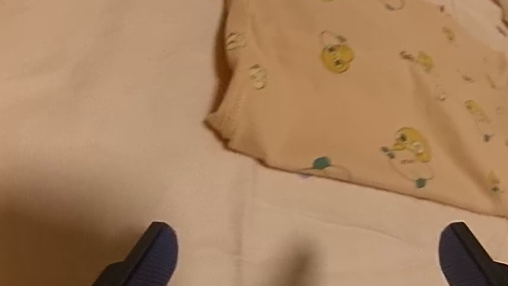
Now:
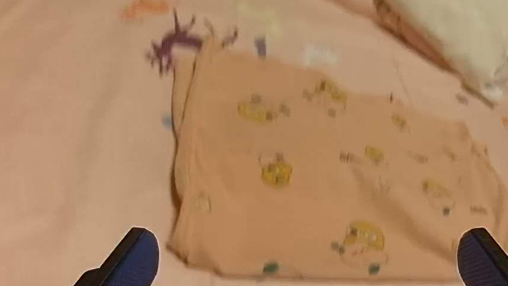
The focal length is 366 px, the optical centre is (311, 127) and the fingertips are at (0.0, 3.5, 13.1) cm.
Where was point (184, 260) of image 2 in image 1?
[225, 143]
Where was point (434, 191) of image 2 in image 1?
[477, 115]
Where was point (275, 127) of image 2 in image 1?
[336, 6]
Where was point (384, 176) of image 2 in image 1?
[439, 85]
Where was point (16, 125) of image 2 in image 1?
out of view
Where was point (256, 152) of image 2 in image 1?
[316, 29]
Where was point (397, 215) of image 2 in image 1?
[446, 129]
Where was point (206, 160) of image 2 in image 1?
[262, 27]
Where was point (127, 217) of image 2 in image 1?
[161, 82]
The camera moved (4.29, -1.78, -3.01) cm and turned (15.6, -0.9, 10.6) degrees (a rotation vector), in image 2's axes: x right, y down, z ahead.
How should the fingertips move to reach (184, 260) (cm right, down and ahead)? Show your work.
Same point in image 1: (225, 143)
Lens distortion: too large to triangulate
Depth ≈ 20.2 cm
Right of the camera ≈ -7.7 cm
Down from the camera ≈ 8.1 cm
From the fingertips = (right, down, depth) − fingertips = (-7.7, 8.1, 20.2) − (0.0, 3.5, 13.1) = (-7.7, 4.6, 7.1) cm
Between the fingers? no
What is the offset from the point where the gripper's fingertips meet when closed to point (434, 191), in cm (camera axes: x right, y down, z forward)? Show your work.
Same point in image 1: (477, 115)
Lens distortion: too large to triangulate
Depth ≈ 34.0 cm
Right of the camera ≈ 12.0 cm
Down from the camera ≈ 6.3 cm
From the fingertips = (right, down, depth) − fingertips = (12.0, 6.3, 34.0) − (0.0, 3.5, 13.1) = (12.0, 2.8, 20.9) cm
Between the fingers? no
